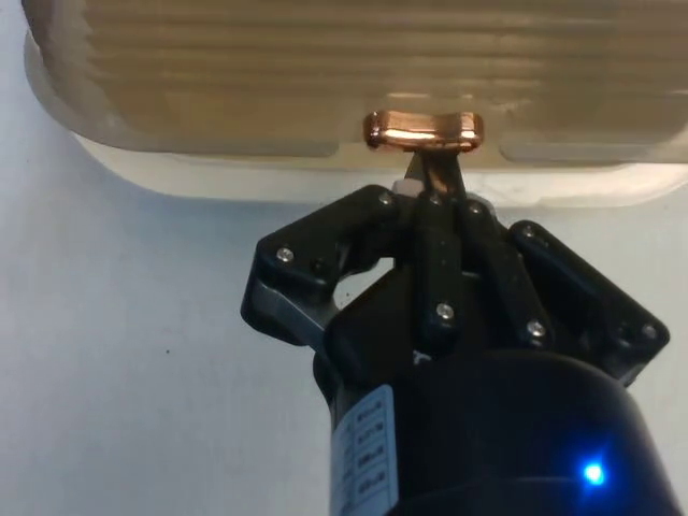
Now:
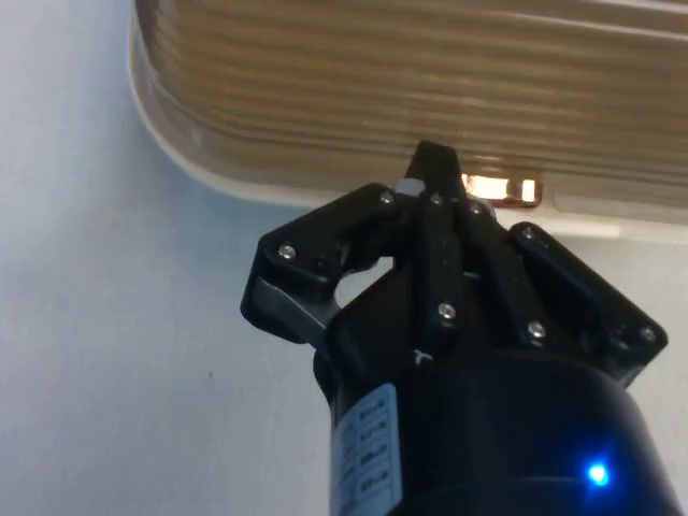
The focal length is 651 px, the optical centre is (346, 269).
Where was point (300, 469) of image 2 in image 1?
[262, 439]
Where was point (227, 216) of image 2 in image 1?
[168, 199]
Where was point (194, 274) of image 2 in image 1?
[141, 258]
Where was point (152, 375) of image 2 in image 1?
[110, 359]
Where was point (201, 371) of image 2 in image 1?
[158, 352]
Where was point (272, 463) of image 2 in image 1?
[235, 435]
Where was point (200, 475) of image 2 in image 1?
[166, 451]
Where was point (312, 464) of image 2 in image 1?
[273, 434]
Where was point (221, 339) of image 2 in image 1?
[174, 319]
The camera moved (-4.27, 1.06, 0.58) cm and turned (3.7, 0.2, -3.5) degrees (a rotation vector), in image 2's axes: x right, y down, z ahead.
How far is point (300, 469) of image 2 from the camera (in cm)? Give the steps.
In image 1: (262, 439)
Lens distortion: small
With the camera's turn undone = (262, 439) rotated by (-3.7, -0.2, 3.5) degrees = (246, 479)
Disparity in x = 246 - 300 = -54 px
Pixels from centre = 246 - 346 = -100 px
Depth = (focal length · move right - pixels from centre · move ahead) / disparity = (651 · (-4.27) - (-100) · 0.58) / (-54) = (-2779.77 - (-58)) / (-54) = -2721.77 / (-54) = 50.4 cm
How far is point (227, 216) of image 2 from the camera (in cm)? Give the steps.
In image 1: (168, 199)
Lens distortion: small
With the camera's turn undone = (168, 199) rotated by (-3.7, -0.2, 3.5) degrees = (170, 230)
Disparity in x = 170 - 227 = -57 px
Pixels from centre = 170 - 346 = -176 px
Depth = (focal length · move right - pixels from centre · move ahead) / disparity = (651 · (-4.27) - (-176) · 0.58) / (-57) = (-2779.77 - (-102.08)) / (-57) = -2677.69 / (-57) = 47.0 cm
